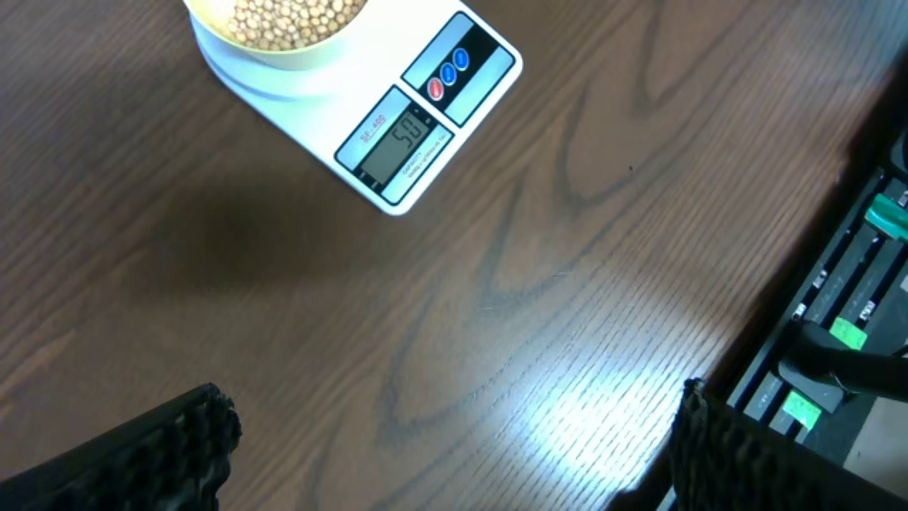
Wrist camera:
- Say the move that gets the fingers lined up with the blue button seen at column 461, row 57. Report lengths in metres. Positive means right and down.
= [0.003, -0.055]
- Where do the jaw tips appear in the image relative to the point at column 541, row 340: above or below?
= Below.
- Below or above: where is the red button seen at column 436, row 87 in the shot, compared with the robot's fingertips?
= Above.
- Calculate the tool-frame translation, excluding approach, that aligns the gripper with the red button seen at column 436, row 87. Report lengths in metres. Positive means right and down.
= [-0.015, -0.036]
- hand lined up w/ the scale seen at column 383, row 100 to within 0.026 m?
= No.
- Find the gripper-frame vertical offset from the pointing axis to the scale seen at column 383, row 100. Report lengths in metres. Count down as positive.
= -0.029
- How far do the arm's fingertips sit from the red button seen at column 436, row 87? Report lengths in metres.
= 0.277
